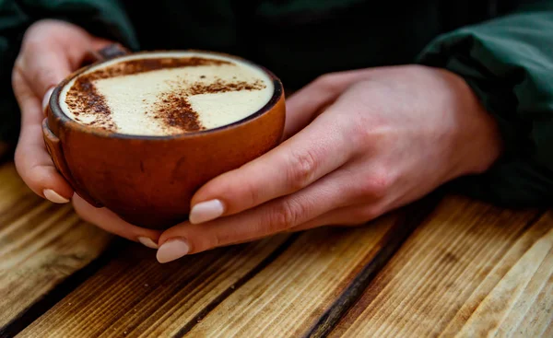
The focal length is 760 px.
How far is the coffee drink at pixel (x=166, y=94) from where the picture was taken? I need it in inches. 14.7 in
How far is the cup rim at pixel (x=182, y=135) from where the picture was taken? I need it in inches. 12.8 in
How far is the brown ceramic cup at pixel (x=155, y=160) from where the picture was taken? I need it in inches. 12.9 in
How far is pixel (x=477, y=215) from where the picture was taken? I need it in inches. 17.3 in
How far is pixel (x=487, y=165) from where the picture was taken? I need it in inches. 17.7 in
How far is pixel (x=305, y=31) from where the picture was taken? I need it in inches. 21.0 in
